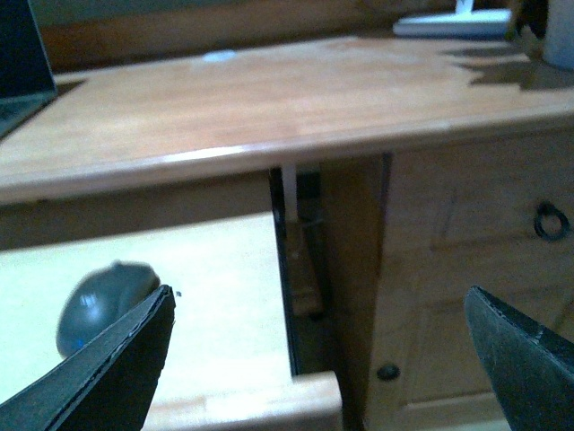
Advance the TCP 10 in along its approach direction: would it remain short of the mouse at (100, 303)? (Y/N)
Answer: N.
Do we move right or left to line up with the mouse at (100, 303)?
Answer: Left.
